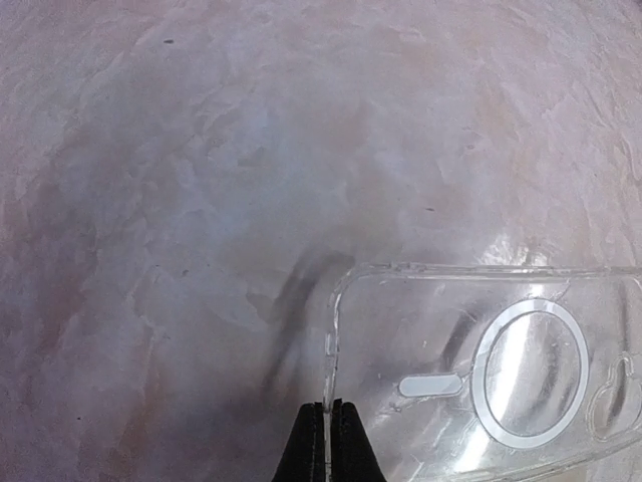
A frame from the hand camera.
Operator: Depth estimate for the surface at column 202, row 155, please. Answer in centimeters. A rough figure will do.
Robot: 13 cm
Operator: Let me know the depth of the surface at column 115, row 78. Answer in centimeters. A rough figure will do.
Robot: 14 cm
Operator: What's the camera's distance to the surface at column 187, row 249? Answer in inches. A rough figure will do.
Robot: 5 in
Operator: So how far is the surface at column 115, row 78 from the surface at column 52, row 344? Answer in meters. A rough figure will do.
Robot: 0.13 m
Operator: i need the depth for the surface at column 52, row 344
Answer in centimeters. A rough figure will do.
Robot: 11 cm
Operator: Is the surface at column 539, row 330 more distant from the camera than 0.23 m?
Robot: No
